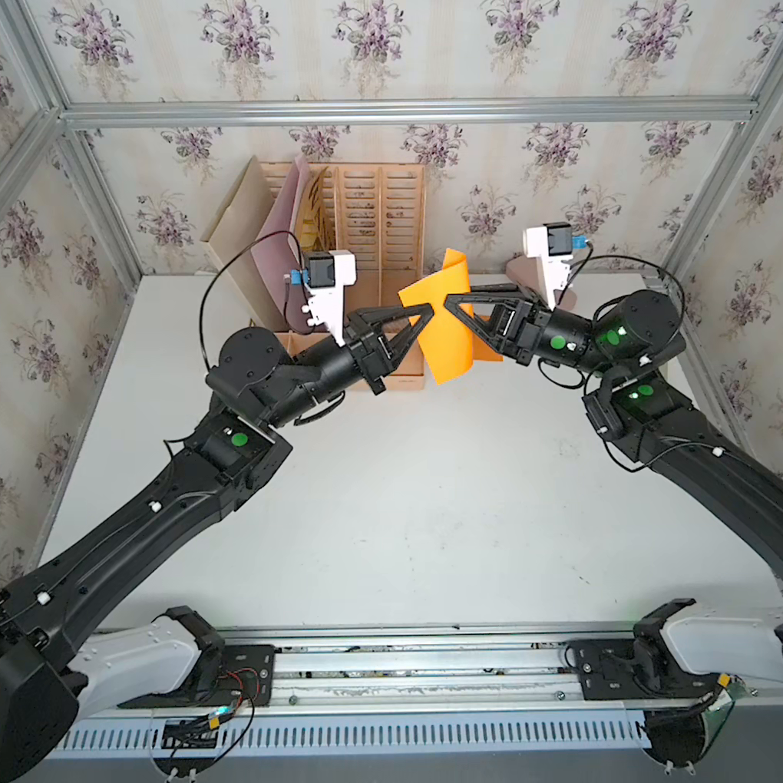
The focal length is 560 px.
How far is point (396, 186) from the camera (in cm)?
108.3
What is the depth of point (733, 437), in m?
1.031
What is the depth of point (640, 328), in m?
0.523
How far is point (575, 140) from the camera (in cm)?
105.3
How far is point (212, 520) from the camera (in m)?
0.511
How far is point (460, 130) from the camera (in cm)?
103.8
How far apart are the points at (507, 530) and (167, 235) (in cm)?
88.9
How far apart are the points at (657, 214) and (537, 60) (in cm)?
44.6
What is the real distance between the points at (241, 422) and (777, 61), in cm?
100.6
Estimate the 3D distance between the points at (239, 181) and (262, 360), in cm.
55.6
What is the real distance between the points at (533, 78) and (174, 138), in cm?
65.1
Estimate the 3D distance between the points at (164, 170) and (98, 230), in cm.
18.6
